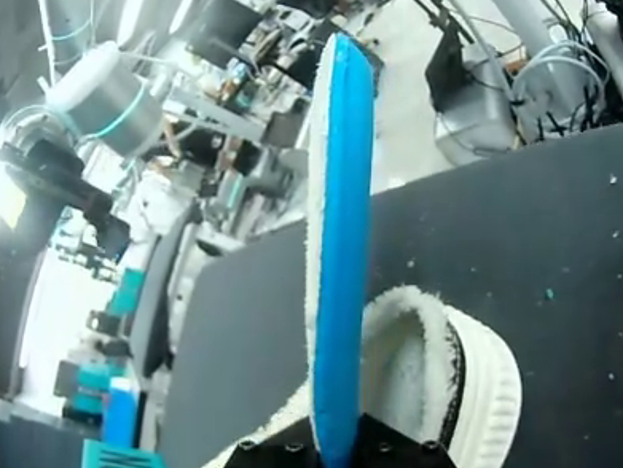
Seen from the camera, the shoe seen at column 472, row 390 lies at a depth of 9.9 cm.
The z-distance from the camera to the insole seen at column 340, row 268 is 7.0 cm.
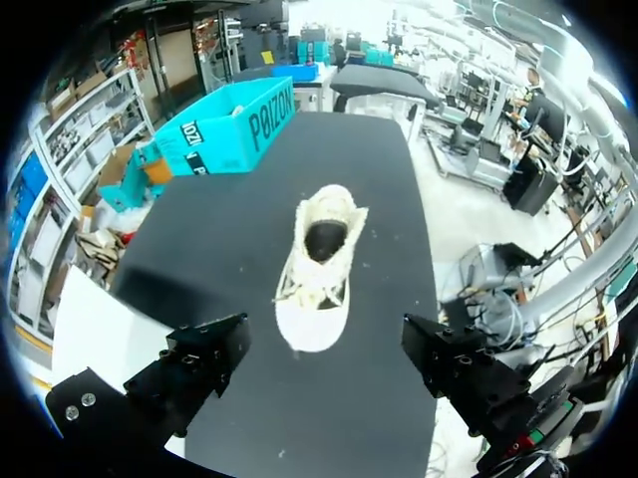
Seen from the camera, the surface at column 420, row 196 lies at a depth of 42.6 cm.
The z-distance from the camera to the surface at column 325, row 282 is 23.5 cm.
